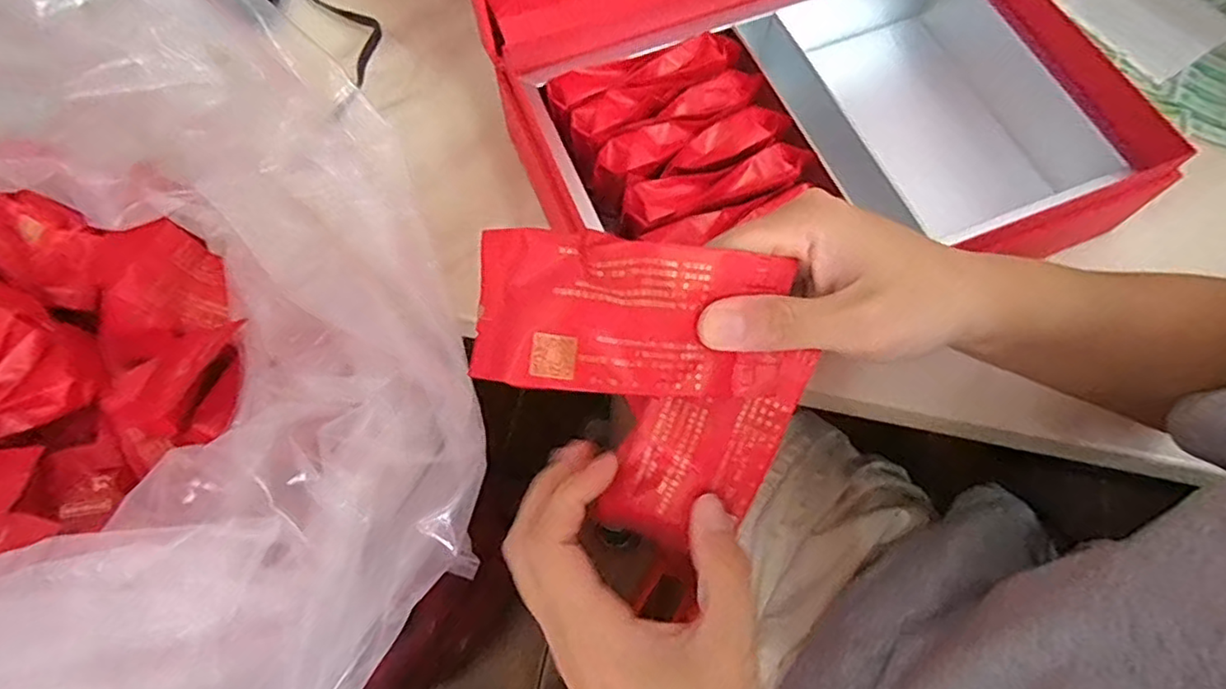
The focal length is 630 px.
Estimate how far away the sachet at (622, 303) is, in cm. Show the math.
Endpoints: (475, 329), (817, 354)
Actual span ≈ 12.5 cm
Apparent span = √((817 - 475)² + (354 - 329)²) = 343 px
Depth = focal length · actual span / apparent span = 630 · 12.5 / 343 = 23.0 cm
